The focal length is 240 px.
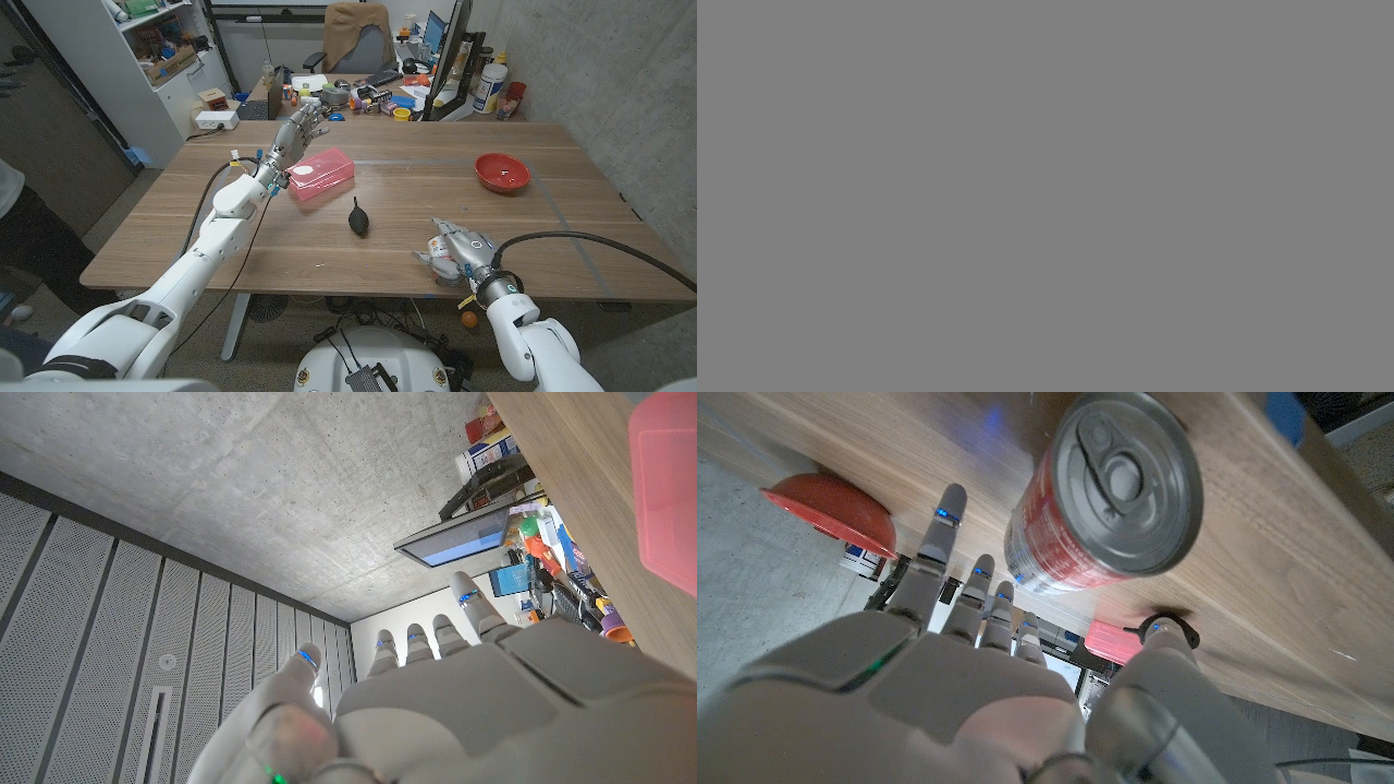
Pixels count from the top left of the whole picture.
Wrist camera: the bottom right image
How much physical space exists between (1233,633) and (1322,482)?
0.781 feet

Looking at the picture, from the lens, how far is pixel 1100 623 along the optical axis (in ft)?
1.68

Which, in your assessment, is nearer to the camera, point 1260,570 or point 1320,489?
point 1320,489

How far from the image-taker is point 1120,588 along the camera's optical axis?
297mm

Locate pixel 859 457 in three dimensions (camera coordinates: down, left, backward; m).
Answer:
(-0.128, 0.183, -0.244)

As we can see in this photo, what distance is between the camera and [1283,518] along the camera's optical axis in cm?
12.6

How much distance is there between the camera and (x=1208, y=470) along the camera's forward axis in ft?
0.38

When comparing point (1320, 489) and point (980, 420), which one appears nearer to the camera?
point (1320, 489)

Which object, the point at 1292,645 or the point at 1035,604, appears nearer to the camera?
the point at 1292,645

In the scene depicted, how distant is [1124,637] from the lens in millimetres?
484

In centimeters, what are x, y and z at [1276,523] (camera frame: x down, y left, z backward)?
(-3.5, -12.7, -13.0)

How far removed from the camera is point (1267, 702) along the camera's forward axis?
682mm

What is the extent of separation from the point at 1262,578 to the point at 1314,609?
2.24 inches

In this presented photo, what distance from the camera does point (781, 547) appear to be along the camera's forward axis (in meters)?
0.81

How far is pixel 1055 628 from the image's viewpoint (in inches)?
106.81

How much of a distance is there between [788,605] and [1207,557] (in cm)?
138.3

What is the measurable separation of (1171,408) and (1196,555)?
0.372ft
